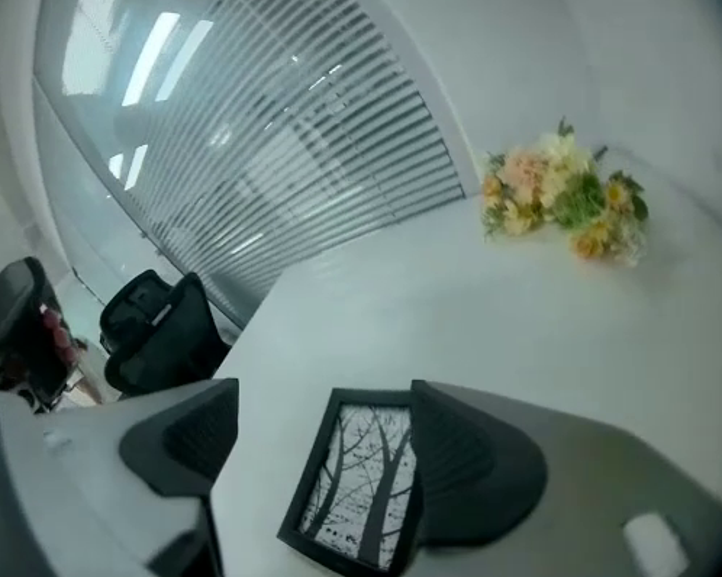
Q: Which is farther from the spot the photo was taken from, the spot at pixel 421,313 or the spot at pixel 303,235?
A: spot at pixel 303,235
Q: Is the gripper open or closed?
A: It's open.
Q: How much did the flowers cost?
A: The photo can't show what the flowers cost.
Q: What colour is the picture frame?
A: The picture frame is black.
Q: i need the depth for the white table @ 440,324
Measure in metres. No need to be exact.
A: 0.24
